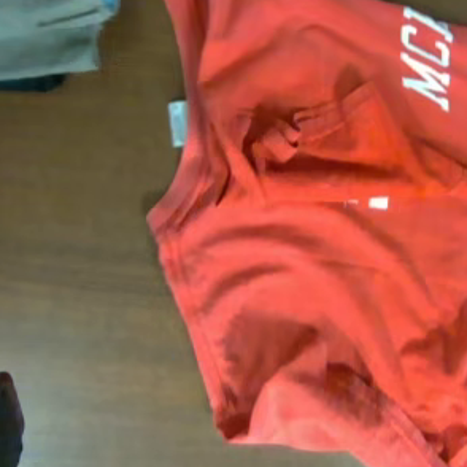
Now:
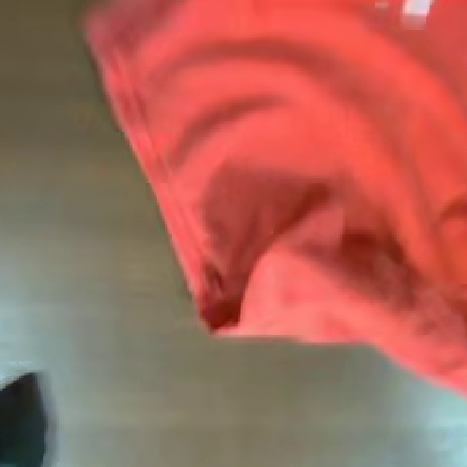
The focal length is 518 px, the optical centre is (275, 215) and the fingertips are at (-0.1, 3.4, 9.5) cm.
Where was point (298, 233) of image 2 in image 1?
[293, 365]
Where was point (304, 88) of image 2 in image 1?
[297, 259]
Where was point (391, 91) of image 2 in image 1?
[361, 261]
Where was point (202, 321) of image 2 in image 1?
[219, 430]
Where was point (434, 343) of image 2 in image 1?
[399, 452]
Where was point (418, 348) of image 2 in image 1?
[386, 456]
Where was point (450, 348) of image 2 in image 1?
[412, 456]
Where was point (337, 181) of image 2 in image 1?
[322, 326]
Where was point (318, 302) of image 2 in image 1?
[308, 418]
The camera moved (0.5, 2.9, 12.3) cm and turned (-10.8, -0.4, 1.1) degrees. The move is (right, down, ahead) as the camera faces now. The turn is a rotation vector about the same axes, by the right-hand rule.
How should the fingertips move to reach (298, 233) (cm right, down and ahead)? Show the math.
In image 1: (293, 365)
Lens distortion: small
With the camera's turn undone = (293, 365) rotated by (10.8, 0.4, -1.1) degrees = (298, 263)
Disparity in y = 263 - 233 = 30 px
Pixels from centre = 263 - 215 = 48 px
Depth = (focal length · move down - pixels from centre · move ahead) / disparity = (518 · 2.9 - 48 · 12.3) / 30 = (1502.2 - 590.4) / 30 = 911.8 / 30 = 30.4 cm
Right of the camera = (x - centre x) · depth / focal length = (298 - 275) · 30.4 / 518 = 1.3 cm
Down from the camera = (y - centre y) · depth / focal length = (233 - 215) · 30.4 / 518 = 1.1 cm
From the fingertips = (right, down, depth) - fingertips = (1.3, 1.1, 30.4) - (-0.1, 3.4, 9.5) = (1.4, -2.3, 20.9) cm
If I closed now, would that point be between the fingertips? no
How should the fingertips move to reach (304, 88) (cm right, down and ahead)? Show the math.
In image 1: (297, 259)
Lens distortion: small
With the camera's turn undone = (297, 259) rotated by (10.8, 0.4, -1.1) degrees = (301, 161)
Disparity in y = 161 - 88 = 73 px
Pixels from centre = 161 - 215 = -54 px
Depth = (focal length · move down - pixels from centre · move ahead) / disparity = (518 · 2.9 - (-54) · 12.3) / 73 = (1502.2 - (-664.2)) / 73 = 2166.4 / 73 = 29.7 cm
Right of the camera = (x - centre x) · depth / focal length = (304 - 275) · 29.7 / 518 = 1.7 cm
Down from the camera = (y - centre y) · depth / focal length = (88 - 215) · 29.7 / 518 = -7.3 cm
From the fingertips = (right, down, depth) - fingertips = (1.7, -7.3, 29.7) - (-0.1, 3.4, 9.5) = (1.8, -10.7, 20.2) cm
If I closed now, would that point be between the fingertips? no
